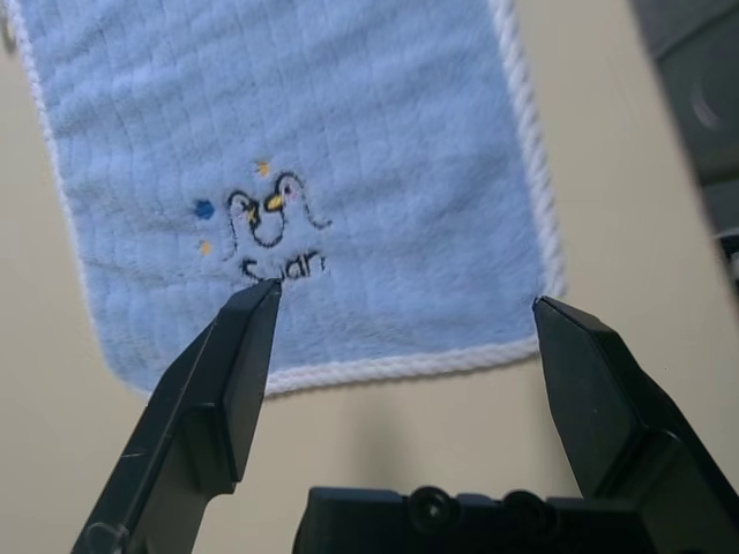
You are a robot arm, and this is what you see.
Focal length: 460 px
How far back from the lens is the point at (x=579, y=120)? I'd say 16.0 centimetres.
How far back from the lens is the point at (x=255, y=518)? I'd say 21.3 centimetres.
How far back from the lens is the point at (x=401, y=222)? I'd say 17.9 centimetres.
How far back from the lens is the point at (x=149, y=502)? I'd say 6.6 centimetres.
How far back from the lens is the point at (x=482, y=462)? I'd say 17.5 centimetres.
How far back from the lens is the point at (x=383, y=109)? I'd say 17.9 centimetres.
